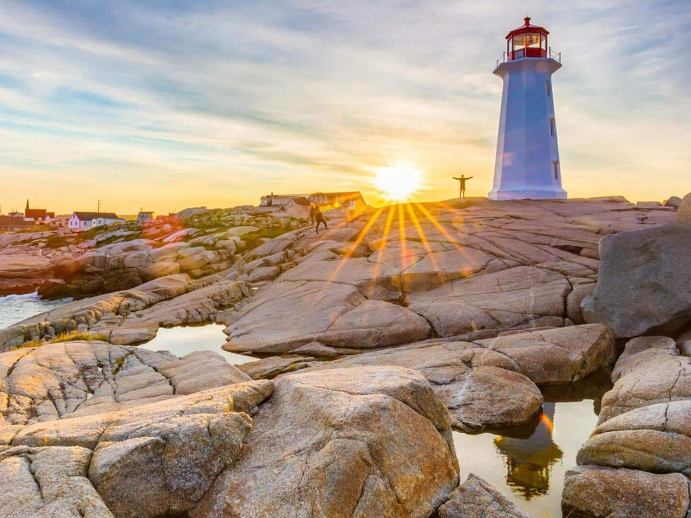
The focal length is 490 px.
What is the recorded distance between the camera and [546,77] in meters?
41.1

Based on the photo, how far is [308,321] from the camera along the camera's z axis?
2010cm

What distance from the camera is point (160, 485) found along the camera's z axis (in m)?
6.69

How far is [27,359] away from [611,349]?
16988mm

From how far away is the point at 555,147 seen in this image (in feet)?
137

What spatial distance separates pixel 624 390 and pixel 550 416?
1.91m

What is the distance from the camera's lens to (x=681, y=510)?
7265mm

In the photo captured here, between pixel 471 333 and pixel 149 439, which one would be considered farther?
pixel 471 333

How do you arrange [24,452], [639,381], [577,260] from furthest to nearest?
[577,260] > [639,381] > [24,452]

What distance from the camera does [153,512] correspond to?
21.6 ft

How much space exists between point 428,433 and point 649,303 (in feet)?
34.5

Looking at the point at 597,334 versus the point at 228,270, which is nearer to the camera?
the point at 597,334

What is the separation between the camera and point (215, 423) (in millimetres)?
7319

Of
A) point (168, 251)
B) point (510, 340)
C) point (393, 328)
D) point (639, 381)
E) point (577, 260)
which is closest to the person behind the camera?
point (639, 381)

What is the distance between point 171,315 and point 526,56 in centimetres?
3414

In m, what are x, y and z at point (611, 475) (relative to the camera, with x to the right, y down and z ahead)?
(4.26, 3.49, 8.22)

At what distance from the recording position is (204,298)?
26.9 metres

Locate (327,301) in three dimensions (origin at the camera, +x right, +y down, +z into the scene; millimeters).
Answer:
(-823, 1894, 21497)

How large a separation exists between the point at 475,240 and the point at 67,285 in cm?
3535

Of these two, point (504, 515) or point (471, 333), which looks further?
point (471, 333)

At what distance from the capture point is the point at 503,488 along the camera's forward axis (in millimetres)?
9065

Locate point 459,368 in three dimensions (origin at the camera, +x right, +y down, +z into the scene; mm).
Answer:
(3074, 2990, 13580)

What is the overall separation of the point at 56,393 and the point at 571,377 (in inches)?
535
